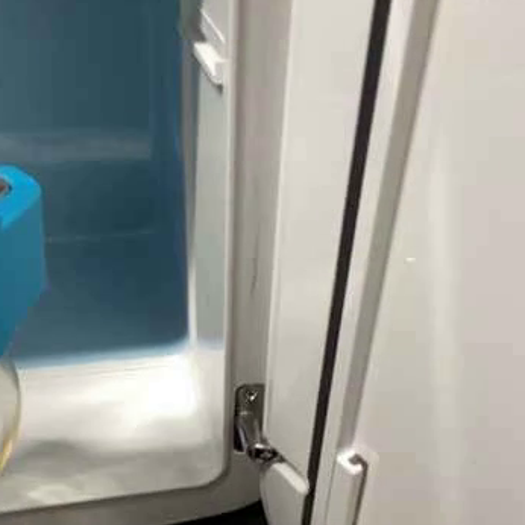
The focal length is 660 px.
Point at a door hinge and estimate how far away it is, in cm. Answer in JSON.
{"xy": [249, 396], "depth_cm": 24.8}
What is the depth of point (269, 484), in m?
0.254
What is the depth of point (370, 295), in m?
0.177
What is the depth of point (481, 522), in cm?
17.3
